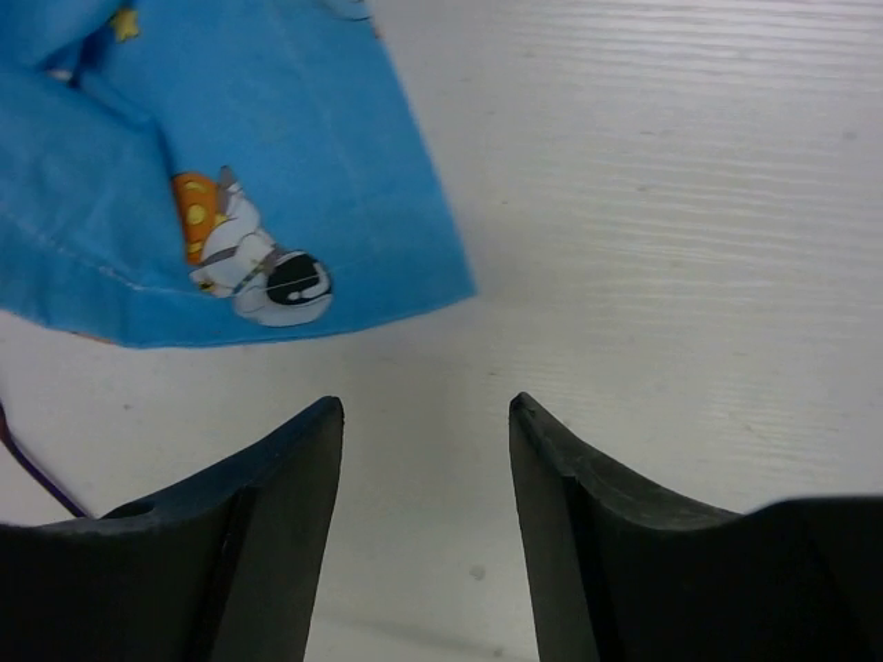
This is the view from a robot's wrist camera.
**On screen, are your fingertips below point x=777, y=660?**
No.

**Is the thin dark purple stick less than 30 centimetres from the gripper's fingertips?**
yes

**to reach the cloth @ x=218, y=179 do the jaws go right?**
no

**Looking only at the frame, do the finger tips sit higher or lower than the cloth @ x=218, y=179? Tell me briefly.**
In the frame, the finger tips appear lower than the cloth @ x=218, y=179.

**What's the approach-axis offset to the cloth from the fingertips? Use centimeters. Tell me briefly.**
Around 10 centimetres to go.

